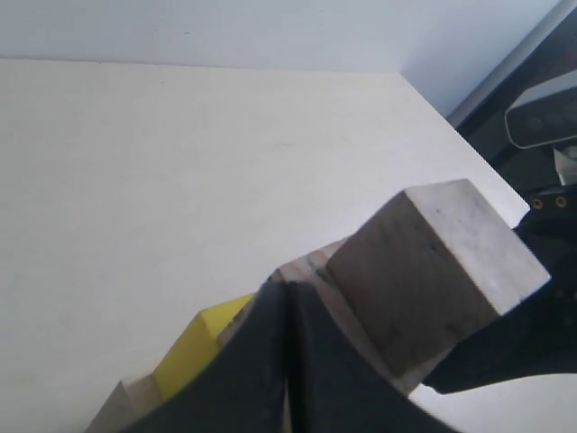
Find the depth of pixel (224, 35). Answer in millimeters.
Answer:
527 mm
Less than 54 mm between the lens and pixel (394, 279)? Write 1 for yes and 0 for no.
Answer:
0
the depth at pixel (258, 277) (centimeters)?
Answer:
37.6 cm
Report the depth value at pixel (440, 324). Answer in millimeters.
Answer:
118 mm
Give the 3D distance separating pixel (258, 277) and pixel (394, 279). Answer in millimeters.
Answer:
260 mm
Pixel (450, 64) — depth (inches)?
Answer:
39.9 in
